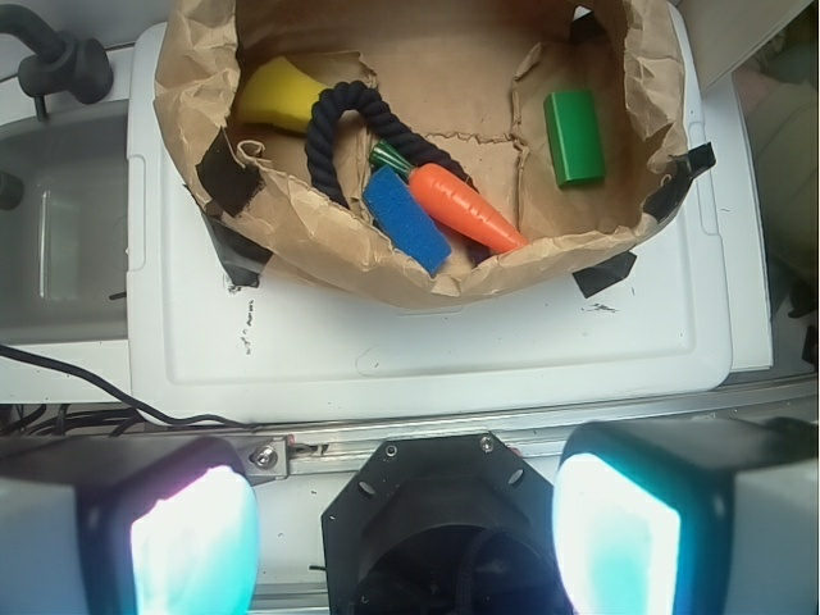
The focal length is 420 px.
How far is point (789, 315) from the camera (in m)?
0.282
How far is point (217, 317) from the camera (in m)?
0.291
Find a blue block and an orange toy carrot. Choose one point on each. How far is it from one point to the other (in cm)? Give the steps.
Blue block: pixel (405, 223), depth ≈ 26.2 cm
Orange toy carrot: pixel (442, 195), depth ≈ 26.1 cm
Gap across the image ≈ 2.9 cm
Depth gap = 26.2 - 26.1 = 0.1 cm
Distance = √(gap across the image² + depth gap²) = √(2.9² + 0.1²) = 2.9 cm
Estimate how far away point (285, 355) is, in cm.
28.7
